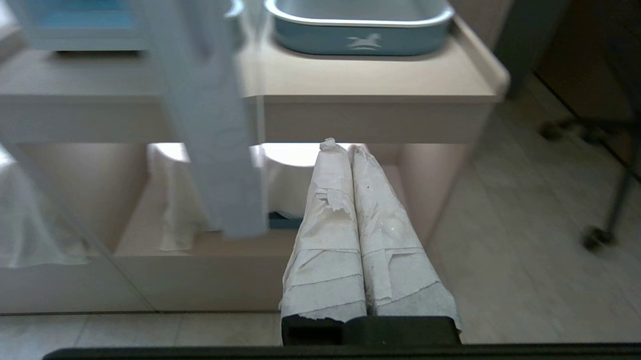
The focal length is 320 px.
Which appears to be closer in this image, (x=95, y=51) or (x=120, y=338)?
(x=95, y=51)

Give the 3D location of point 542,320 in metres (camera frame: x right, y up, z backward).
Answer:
(0.809, -0.513, -1.180)

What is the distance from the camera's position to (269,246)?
0.888 metres

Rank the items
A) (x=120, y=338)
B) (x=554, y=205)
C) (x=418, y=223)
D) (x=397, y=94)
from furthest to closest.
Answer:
(x=554, y=205), (x=120, y=338), (x=418, y=223), (x=397, y=94)

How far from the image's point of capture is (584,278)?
1.295m

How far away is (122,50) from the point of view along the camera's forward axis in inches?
23.00

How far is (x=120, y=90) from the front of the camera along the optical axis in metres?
0.500

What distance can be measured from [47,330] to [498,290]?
163.0cm

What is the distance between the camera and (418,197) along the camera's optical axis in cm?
87.8

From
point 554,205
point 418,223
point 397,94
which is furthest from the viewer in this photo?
point 554,205

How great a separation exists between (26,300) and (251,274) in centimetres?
75.9

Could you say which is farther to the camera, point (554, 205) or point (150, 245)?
point (554, 205)

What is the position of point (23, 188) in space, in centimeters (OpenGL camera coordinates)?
(-72.8, -1.8, -78.9)

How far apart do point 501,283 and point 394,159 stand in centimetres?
68.2

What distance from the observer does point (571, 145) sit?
1797mm

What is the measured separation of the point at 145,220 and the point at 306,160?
0.529 meters

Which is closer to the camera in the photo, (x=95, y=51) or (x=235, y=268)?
(x=95, y=51)

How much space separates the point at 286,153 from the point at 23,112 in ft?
1.540

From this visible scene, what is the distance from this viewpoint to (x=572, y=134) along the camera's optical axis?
6.081 ft

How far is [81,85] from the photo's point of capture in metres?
0.508

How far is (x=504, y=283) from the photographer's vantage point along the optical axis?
50.07 inches

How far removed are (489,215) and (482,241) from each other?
0.497ft

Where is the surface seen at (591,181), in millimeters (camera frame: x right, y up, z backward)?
(1366, -4, -1634)
